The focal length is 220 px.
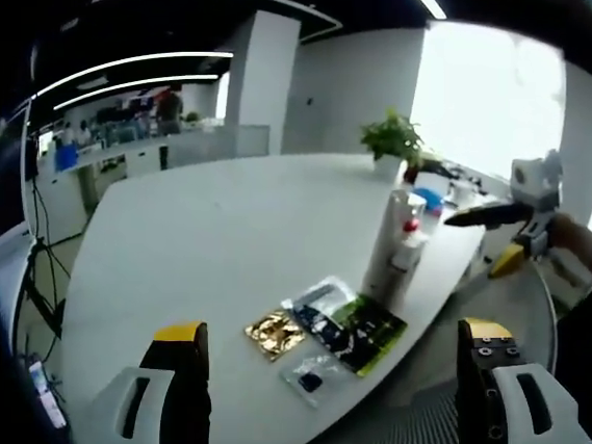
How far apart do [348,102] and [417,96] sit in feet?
3.191

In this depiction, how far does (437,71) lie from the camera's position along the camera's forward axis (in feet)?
5.406

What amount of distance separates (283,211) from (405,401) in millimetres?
523

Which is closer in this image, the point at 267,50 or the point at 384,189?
the point at 384,189

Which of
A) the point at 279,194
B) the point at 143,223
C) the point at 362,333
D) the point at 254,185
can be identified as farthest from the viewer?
the point at 254,185

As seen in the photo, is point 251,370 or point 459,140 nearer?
point 251,370

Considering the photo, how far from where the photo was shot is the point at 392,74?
205.9cm

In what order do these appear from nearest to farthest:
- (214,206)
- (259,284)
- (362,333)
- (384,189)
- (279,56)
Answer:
(362,333), (259,284), (214,206), (384,189), (279,56)

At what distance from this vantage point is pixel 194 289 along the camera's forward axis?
12.77 inches

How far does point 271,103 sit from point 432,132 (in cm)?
202.4

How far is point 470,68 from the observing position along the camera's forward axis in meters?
1.334

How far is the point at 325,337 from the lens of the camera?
262mm

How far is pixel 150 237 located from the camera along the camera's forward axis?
0.441 m

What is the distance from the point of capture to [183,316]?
273 mm

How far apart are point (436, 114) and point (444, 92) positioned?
1.004 feet

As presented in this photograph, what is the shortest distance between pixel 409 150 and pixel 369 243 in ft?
2.463

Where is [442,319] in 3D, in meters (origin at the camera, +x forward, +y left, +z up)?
(0.295, -0.252, -0.172)

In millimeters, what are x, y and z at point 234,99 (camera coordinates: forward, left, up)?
(2485, 845, 1588)

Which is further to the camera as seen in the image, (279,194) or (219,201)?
(279,194)

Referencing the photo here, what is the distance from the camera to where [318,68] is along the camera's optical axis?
9.106 ft

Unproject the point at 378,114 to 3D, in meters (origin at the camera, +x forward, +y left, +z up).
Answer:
(2.380, -0.981, 1.352)

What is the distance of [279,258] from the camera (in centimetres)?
41.9

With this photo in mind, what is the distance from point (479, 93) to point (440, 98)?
47.0 cm
